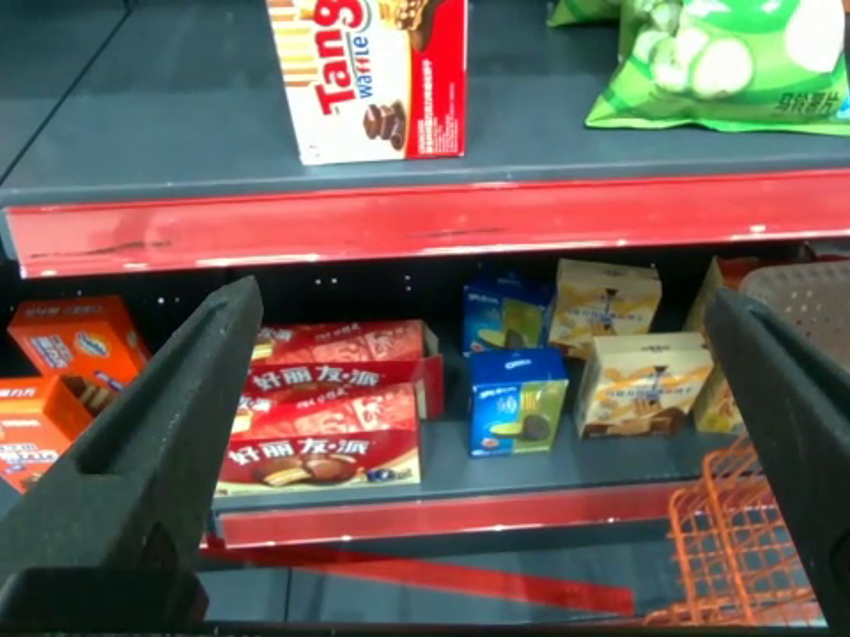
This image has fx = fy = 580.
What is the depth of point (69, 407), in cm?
52.3
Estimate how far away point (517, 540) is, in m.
0.86
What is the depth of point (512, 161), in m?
0.31
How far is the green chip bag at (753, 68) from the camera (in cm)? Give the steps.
Physical size ≈ 13.2 cm
Edge pixels: (618, 68), (845, 68)
Size in the image = 845 - 618 = 227 px
Distance = focal length * physical size / size in the image = 580 * 13.2 / 227 = 33.7 cm
